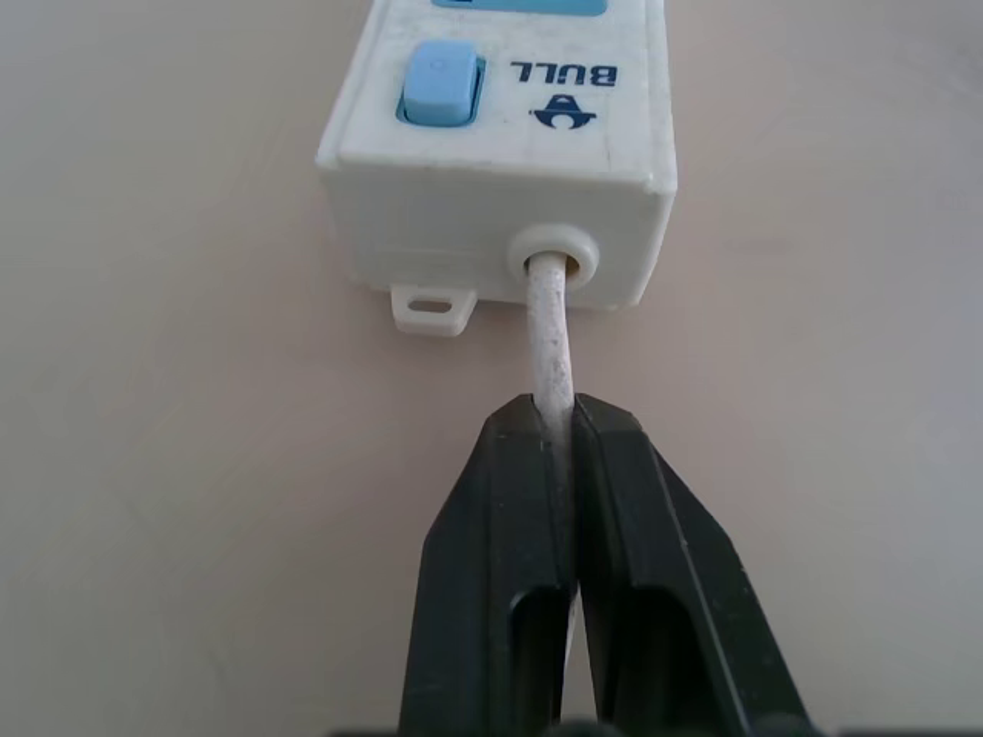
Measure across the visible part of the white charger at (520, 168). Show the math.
True span ≈ 6.0 cm
Opposite edges: (320, 168), (675, 168)
Apparent span = 675 − 320 = 355 px
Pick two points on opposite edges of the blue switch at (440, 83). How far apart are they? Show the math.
True span ≈ 1.3 cm
Opposite edges: (406, 80), (478, 87)
Apparent span = √((478 − 406)² + (87 − 80)²) = 72 px
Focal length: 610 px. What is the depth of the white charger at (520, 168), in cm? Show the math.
Distance from the camera = focal length × true span ÷ apparent span = 610 × 6.0 ÷ 355 = 10.3 cm
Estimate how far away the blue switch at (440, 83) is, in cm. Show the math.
Distance from the camera = focal length × true span ÷ apparent span = 610 × 1.3 ÷ 72 = 11.0 cm
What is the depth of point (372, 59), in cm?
11.5
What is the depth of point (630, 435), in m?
0.077
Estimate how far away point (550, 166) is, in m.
0.099
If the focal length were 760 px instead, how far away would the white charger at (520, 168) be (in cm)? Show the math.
Distance from the camera = focal length × true span ÷ apparent span = 760 × 6.0 ÷ 355 = 12.8 cm
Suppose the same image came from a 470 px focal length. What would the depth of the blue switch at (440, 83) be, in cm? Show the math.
Distance from the camera = focal length × true span ÷ apparent span = 470 × 1.3 ÷ 72 = 8.5 cm
